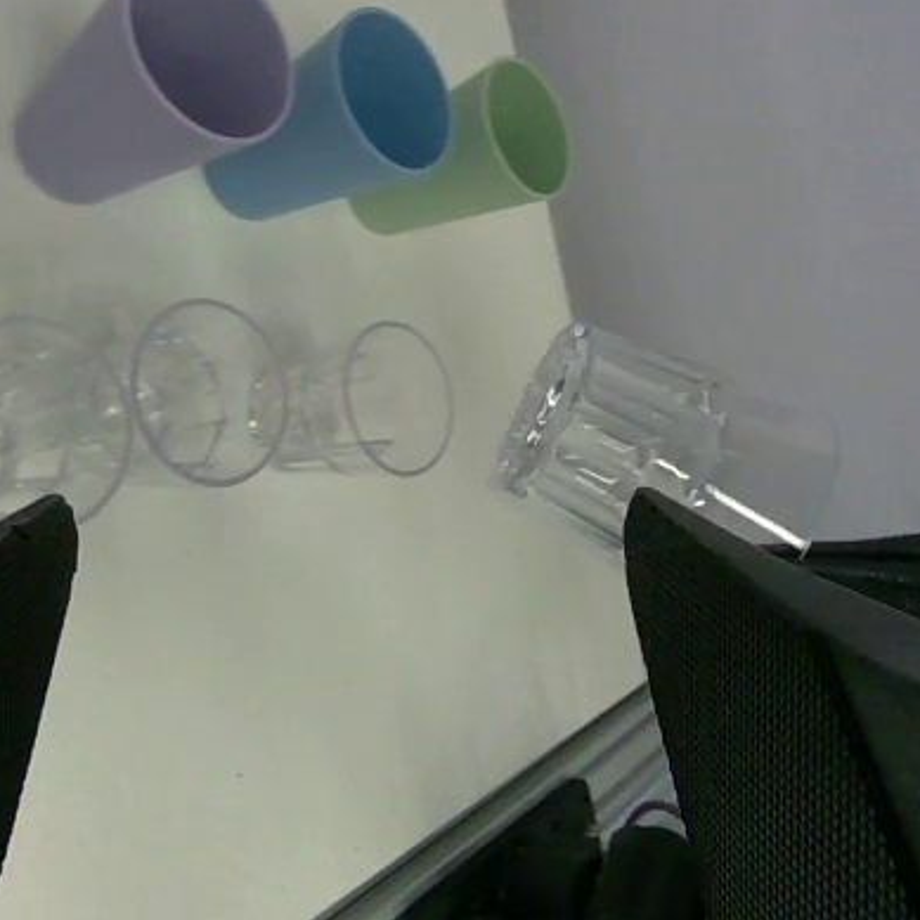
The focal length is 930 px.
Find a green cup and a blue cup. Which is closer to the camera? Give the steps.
Green cup: at (519, 121), depth ≈ 58.5 cm
Blue cup: at (346, 150), depth ≈ 45.3 cm
Depths: 45.3 < 58.5
Closer to the camera: blue cup
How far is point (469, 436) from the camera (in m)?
0.665
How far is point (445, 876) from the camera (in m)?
0.567
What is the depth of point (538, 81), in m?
0.567
